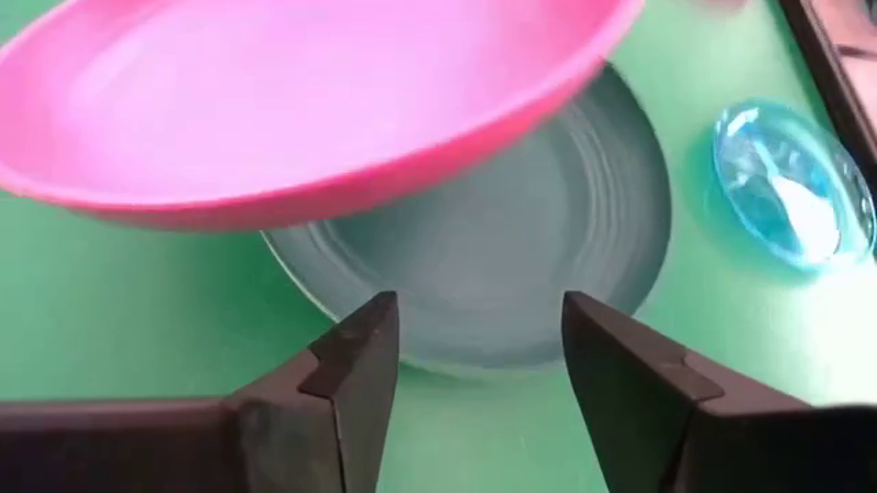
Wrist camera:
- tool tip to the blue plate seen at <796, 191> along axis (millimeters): 260
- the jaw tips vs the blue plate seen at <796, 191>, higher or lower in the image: lower
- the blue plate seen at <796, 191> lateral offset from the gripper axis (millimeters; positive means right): 285
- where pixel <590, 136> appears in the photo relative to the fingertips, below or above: above
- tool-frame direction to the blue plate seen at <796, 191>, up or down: down
